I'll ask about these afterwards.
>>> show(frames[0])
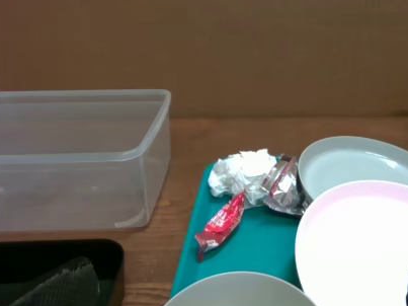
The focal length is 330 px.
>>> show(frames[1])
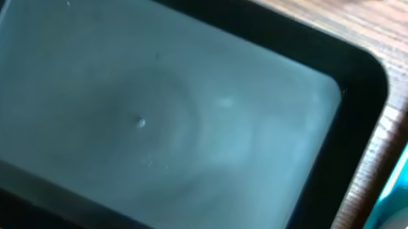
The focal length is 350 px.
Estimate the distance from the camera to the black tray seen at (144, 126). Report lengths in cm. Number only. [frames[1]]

24.7

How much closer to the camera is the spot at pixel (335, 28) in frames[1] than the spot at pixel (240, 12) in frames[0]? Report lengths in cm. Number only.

27.9

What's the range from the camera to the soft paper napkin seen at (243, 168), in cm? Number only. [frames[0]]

37.4

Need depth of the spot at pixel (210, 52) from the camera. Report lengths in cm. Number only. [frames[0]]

57.8

